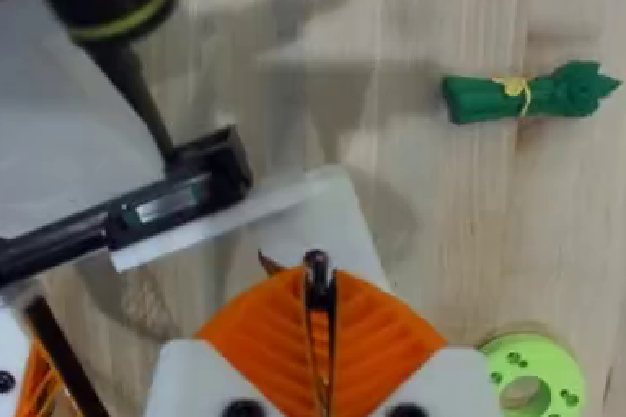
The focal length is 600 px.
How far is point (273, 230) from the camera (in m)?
0.214
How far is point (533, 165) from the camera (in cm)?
39.6
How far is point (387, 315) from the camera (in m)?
0.175
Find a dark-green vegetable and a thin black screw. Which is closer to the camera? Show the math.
Dark-green vegetable: pixel (537, 90), depth ≈ 36.5 cm
Thin black screw: pixel (317, 276), depth ≈ 18.6 cm
Comparison: 18.6 < 36.5
Closer to the camera: thin black screw
